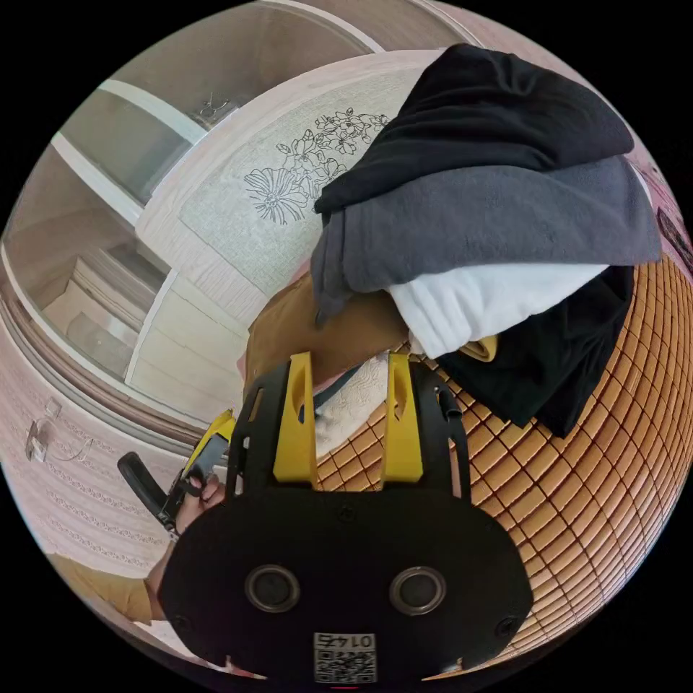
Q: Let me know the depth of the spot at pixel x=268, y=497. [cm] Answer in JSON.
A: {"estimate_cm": 4.6}
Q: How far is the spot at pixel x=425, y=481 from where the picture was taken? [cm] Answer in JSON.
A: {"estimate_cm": 5.6}
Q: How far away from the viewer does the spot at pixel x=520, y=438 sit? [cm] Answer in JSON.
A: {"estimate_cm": 17.2}
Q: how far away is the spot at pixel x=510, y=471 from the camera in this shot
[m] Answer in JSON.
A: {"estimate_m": 0.161}
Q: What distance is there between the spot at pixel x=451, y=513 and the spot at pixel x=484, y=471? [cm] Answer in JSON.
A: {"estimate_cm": 21.6}
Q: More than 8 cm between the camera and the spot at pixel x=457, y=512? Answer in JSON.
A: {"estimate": false}
